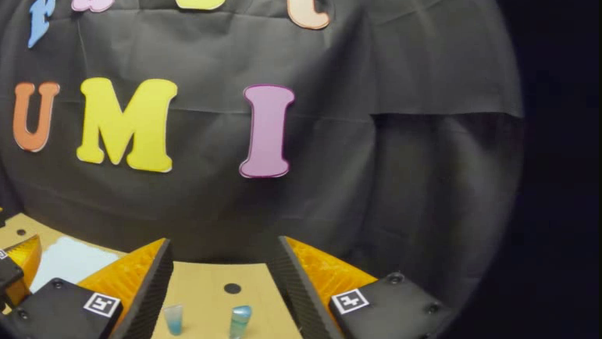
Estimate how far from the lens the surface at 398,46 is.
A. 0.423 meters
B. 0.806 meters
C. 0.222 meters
B.

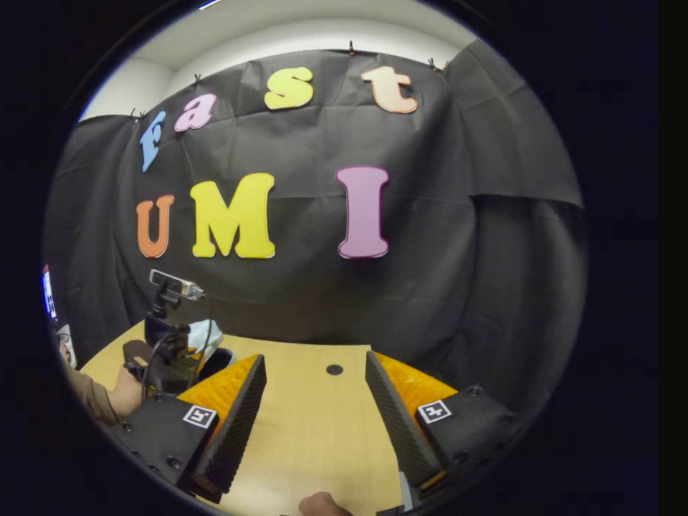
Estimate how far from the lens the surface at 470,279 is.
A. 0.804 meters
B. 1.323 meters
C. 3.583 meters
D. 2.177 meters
A.

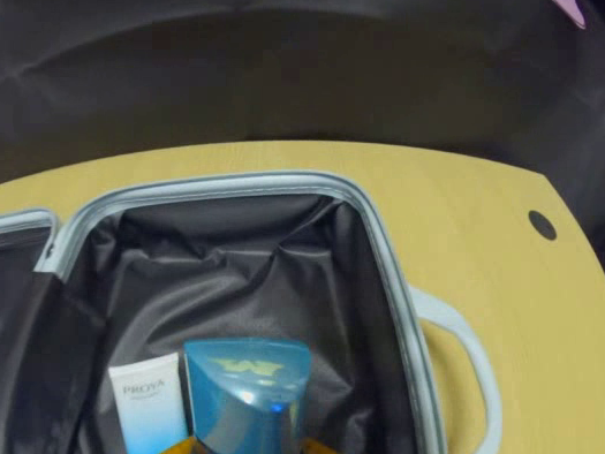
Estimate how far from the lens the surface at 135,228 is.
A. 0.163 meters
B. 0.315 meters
B.

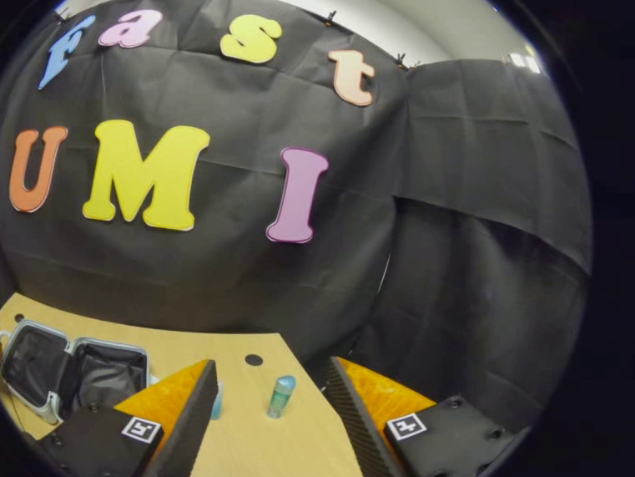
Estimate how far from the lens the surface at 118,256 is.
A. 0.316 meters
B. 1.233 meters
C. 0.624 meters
C.

